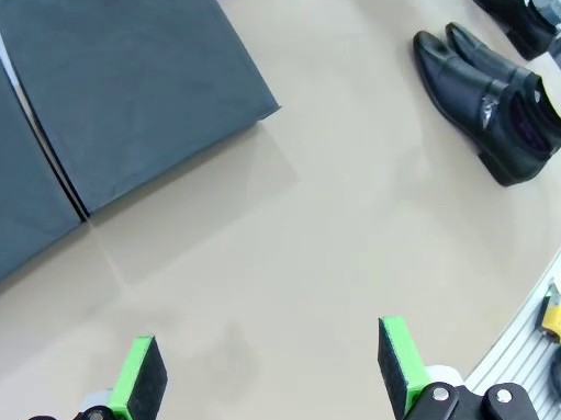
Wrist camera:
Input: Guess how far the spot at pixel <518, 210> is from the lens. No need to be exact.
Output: 0.54 meters
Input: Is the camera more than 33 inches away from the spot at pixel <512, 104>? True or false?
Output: false
